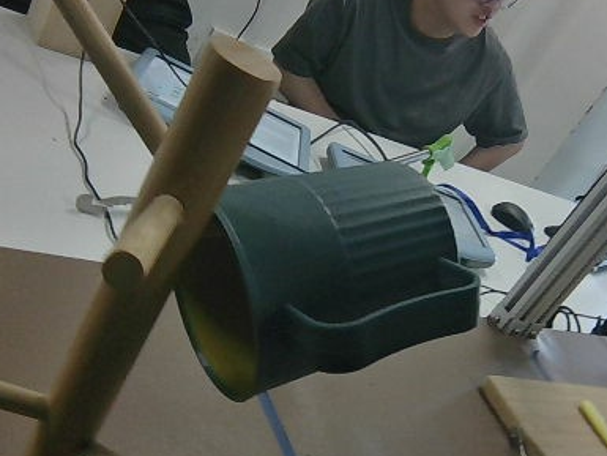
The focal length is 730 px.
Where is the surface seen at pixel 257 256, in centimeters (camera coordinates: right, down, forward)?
(-1.6, 1.0, 25.3)

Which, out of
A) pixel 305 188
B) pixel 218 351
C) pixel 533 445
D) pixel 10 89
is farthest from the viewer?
pixel 10 89

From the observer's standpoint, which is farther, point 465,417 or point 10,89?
point 10,89

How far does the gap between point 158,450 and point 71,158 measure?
528 millimetres

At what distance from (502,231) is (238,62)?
52.30 inches

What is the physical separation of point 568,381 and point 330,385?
1.203ft

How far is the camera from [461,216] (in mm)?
1320

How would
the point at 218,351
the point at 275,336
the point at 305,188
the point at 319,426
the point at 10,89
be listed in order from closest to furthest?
1. the point at 275,336
2. the point at 305,188
3. the point at 218,351
4. the point at 319,426
5. the point at 10,89

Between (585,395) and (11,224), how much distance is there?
0.633 m

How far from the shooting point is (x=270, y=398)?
22.10 inches

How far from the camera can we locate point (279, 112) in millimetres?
1289

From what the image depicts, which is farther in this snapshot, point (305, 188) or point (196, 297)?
point (196, 297)

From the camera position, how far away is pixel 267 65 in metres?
0.233

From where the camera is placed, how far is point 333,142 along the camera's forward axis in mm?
1375

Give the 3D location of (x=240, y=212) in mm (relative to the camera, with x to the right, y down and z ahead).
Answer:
(-22, -5, 262)

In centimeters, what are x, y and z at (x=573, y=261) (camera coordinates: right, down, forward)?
(30.0, 3.7, 79.8)

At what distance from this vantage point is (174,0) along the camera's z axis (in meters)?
1.528

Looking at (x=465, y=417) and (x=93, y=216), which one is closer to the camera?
(x=465, y=417)

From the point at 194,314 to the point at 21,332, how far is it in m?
0.231

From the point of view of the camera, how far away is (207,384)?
0.541 meters

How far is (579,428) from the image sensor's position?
724 mm

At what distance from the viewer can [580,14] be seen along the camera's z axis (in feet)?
8.741

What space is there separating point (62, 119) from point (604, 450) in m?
0.760
